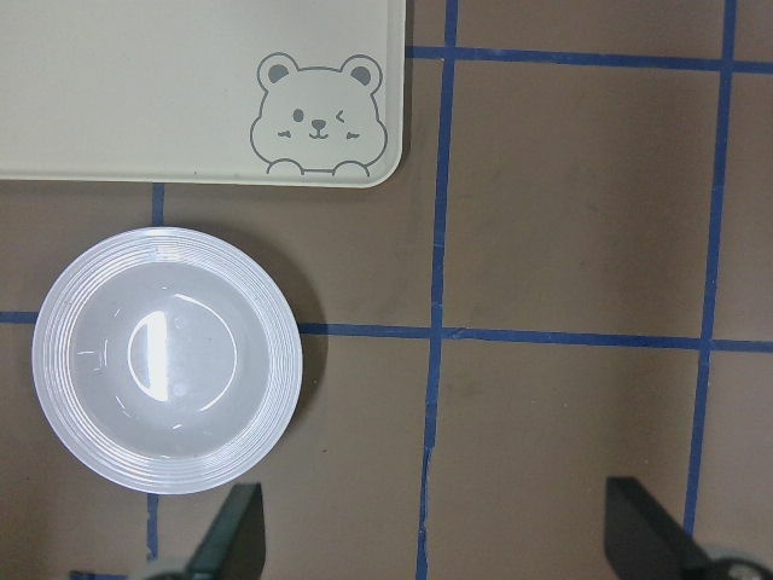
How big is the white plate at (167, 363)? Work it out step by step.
Real span ≈ 22.1 cm
Edge pixels: (33, 360), (301, 360)
Apparent span = 301 - 33 = 268 px
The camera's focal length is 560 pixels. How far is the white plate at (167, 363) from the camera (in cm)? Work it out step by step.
Depth = focal length × real span / apparent span = 560 × 22.1 / 268 = 46.2 cm
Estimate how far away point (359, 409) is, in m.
0.498
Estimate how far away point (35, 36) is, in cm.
47.0
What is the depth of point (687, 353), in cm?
49.6
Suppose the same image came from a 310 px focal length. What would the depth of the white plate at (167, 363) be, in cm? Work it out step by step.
Depth = focal length × real span / apparent span = 310 × 22.1 / 268 = 25.6 cm
